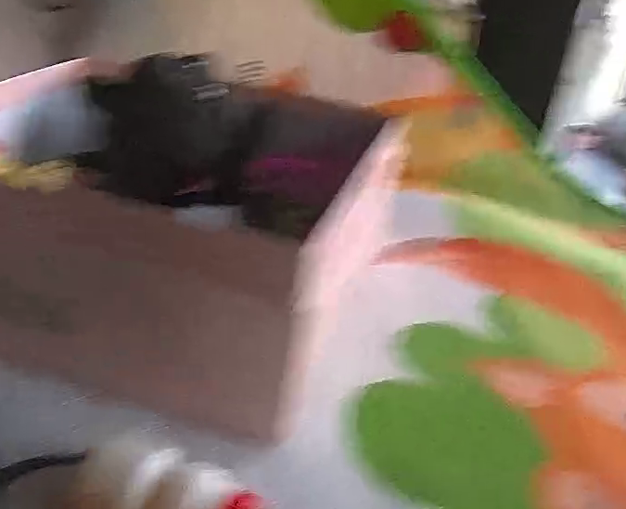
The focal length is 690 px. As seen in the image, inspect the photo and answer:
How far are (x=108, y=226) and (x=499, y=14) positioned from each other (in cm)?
111.0

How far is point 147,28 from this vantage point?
0.66 m

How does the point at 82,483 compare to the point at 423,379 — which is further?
the point at 423,379

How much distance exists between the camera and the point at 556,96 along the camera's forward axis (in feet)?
4.11

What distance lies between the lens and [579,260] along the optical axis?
413mm

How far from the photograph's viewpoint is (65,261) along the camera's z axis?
20.8cm

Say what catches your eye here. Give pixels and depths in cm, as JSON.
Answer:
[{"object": "bottle", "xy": [159, 496], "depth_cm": 16.0}, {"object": "box", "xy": [75, 292], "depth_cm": 21.2}]

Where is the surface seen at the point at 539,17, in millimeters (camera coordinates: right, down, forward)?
(397, -448, 1169)

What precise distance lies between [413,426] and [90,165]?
216 mm

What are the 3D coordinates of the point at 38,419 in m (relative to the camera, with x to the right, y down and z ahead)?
(-0.089, 0.050, 0.207)

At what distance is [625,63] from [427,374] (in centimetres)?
383.3

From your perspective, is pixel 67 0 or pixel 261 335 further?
pixel 67 0

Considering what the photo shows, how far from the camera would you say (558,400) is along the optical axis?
0.27 metres

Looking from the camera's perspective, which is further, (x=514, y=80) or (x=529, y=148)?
(x=514, y=80)

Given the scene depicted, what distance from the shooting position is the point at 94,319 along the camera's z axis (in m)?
0.21

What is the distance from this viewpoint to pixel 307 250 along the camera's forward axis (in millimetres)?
193

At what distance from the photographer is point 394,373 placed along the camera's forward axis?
0.869ft

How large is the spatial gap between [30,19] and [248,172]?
53.1cm
